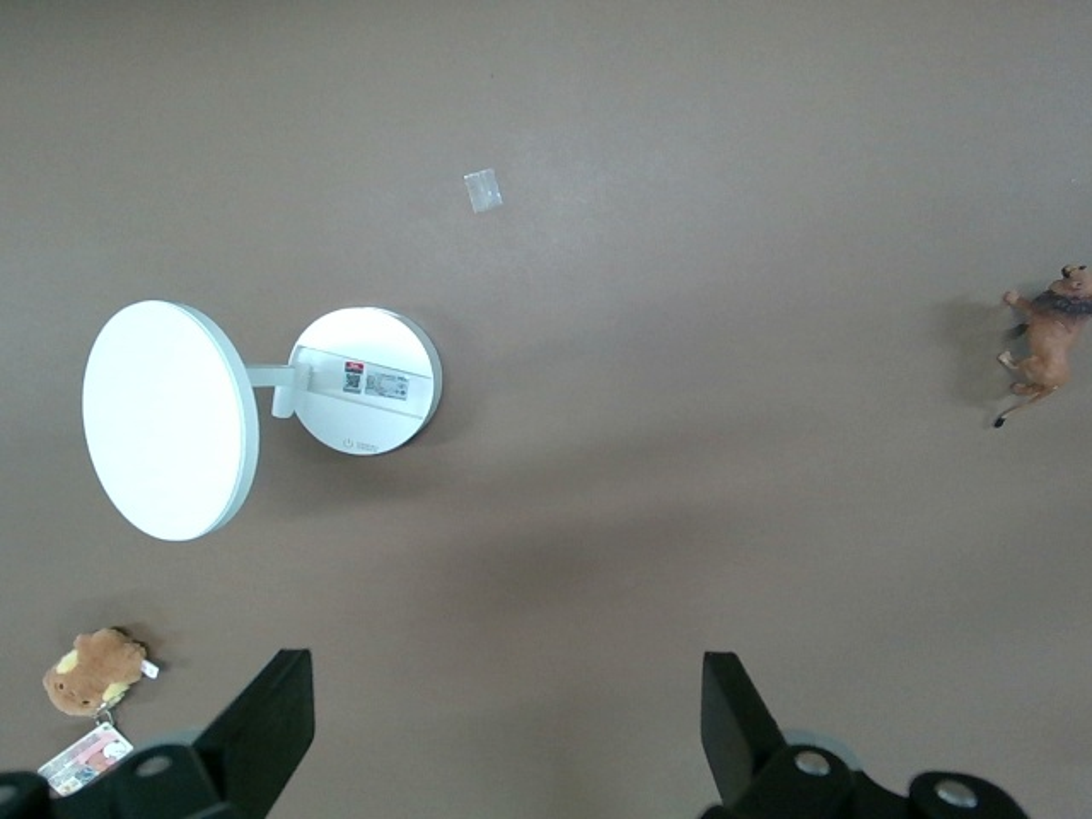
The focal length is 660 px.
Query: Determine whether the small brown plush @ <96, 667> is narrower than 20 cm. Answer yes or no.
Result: yes
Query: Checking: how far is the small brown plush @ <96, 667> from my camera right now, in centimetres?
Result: roughly 57.2 cm
